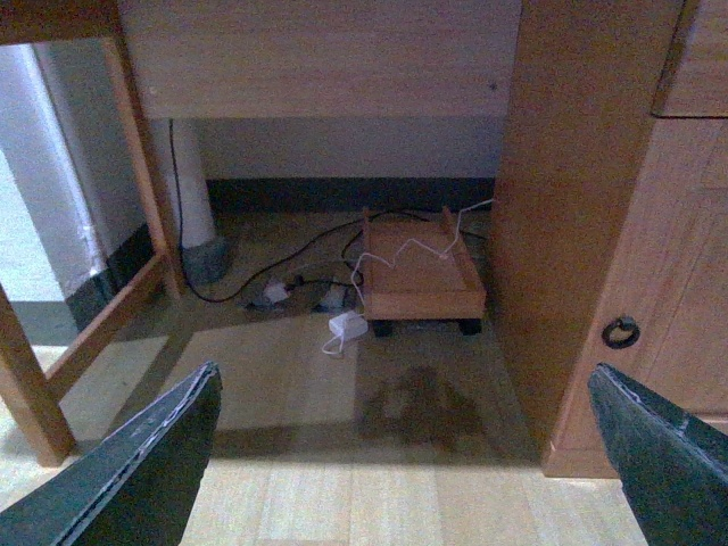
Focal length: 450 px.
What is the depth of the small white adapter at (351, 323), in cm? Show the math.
Actual span: about 7.1 cm
Opposite edges: (333, 333), (363, 318)
Span in the image = sqrt((363 - 333)^2 + (333 - 318)^2) = 34 px
Distance = focal length * actual span / span in the image = 450 * 7.1 / 34 = 94.0 cm
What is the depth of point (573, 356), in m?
0.564
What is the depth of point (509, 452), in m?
0.713
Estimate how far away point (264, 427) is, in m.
0.765
